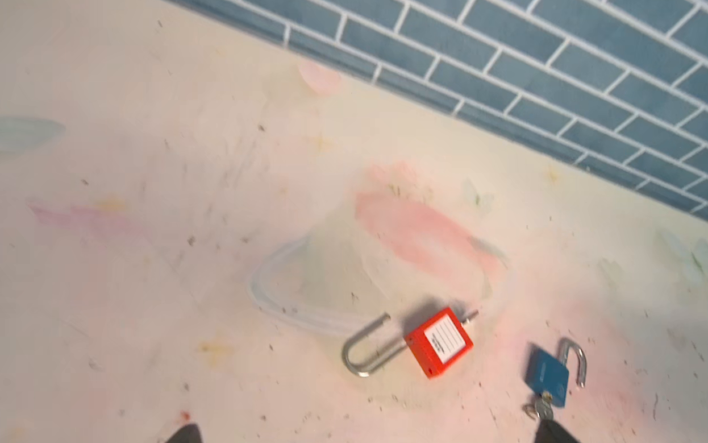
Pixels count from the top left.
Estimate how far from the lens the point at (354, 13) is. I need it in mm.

456 millimeters or so.

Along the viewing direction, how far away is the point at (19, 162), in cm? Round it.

It's about 30 centimeters away.

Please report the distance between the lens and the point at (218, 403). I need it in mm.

Approximately 268 millimeters.

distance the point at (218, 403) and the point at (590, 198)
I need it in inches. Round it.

About 20 inches, straight-line.

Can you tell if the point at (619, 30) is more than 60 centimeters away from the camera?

no

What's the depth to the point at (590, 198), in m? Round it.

Close to 0.53 meters.

